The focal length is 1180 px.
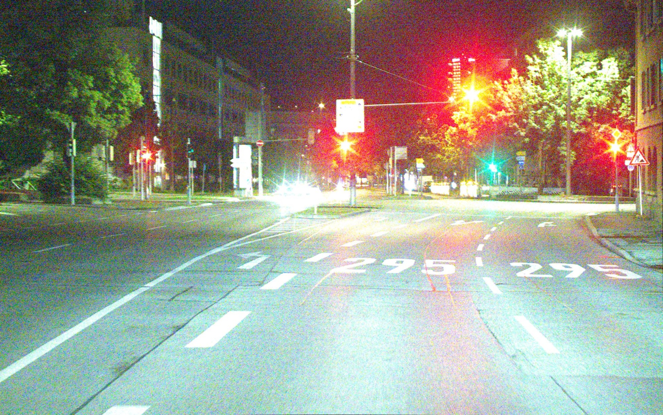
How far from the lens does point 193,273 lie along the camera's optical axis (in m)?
19.2

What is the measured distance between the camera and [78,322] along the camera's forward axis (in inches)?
496

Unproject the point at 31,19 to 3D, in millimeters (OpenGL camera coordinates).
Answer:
(-16740, 10232, -66558)

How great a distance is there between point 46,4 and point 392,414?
191 feet

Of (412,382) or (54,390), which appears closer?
(54,390)

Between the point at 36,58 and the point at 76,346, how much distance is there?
2217 inches

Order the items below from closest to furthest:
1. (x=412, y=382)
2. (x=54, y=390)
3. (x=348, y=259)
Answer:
(x=54, y=390), (x=412, y=382), (x=348, y=259)

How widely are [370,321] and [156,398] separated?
16.3 ft

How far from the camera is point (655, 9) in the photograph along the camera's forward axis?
50.1 metres

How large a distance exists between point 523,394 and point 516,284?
993 centimetres

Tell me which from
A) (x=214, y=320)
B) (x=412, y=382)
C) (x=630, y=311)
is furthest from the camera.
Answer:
(x=630, y=311)

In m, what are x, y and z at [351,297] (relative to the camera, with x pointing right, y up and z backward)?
(0.30, -1.25, -15.87)

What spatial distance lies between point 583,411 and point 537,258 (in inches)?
697

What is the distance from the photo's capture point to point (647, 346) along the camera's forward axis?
11.5 meters

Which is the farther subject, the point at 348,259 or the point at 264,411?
the point at 348,259

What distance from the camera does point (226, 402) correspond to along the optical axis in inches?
327

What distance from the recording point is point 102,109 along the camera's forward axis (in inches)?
2504

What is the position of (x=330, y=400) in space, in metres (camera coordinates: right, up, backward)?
(0.01, -1.39, -8.41)

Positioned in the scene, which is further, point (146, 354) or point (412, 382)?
point (146, 354)

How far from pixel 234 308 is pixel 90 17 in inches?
2085

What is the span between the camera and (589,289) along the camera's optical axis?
17.7 meters

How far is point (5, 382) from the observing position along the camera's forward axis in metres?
8.93

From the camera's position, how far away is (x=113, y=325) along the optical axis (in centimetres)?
1242
